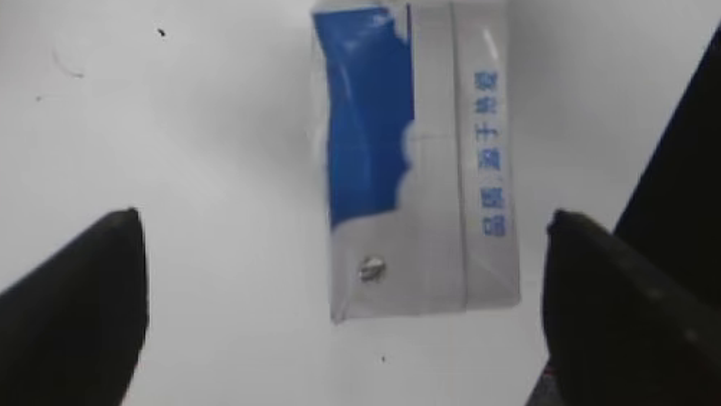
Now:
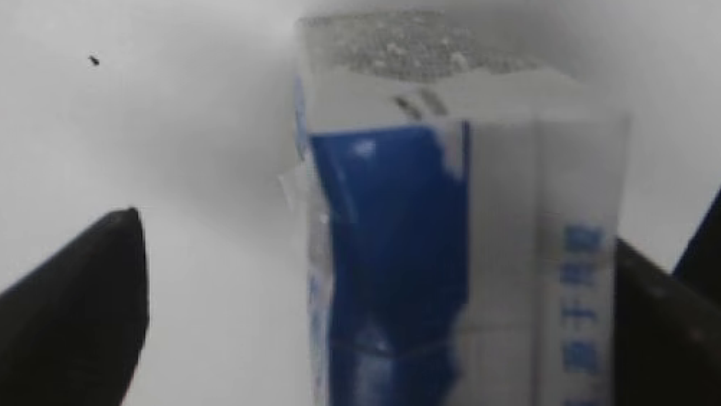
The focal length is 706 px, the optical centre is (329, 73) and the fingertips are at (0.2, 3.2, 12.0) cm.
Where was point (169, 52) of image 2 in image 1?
[216, 26]
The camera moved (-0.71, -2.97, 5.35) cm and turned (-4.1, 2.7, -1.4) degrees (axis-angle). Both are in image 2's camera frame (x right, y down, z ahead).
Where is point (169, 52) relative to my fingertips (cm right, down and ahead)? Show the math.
In image 1: (216, 26)
Lens distortion: small
Without the rotation = (216, 26) rotated by (4.1, -2.7, 1.4) degrees = (182, -29)
Parallax in y = -29 - 52 = -81 px
Pixels from centre = -29 - 73 = -102 px
Depth = (focal length * move down - pixels from centre * move ahead) / parallax = (706 * (-2.97) - (-102) * 5.35) / (-81) = (-2096.82 - (-545.7)) / (-81) = -1551.12 / (-81) = 19.1 cm
Right of the camera = (x - centre x) * depth / focal length = (169 - 329) * 19.1 / 706 = -4.3 cm
Down from the camera = (y - centre y) * depth / focal length = (52 - 73) * 19.1 / 706 = -0.6 cm
Offset = (right, down, depth) - fingertips = (-4.3, -0.6, 19.1) - (0.2, 3.2, 12.0) = (-4.5, -3.8, 7.1) cm
Between the fingers? no
